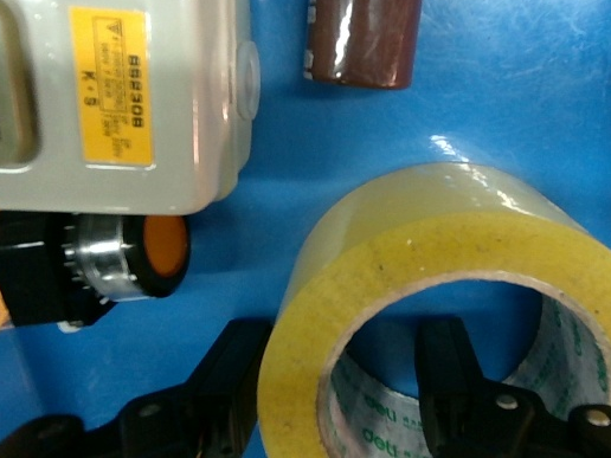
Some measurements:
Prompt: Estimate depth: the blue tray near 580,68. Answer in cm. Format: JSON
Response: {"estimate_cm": 14.1}

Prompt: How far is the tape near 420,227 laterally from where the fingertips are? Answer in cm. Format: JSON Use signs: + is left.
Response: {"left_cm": -2.1}

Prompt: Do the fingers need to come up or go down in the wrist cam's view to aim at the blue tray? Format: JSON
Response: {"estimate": "up"}

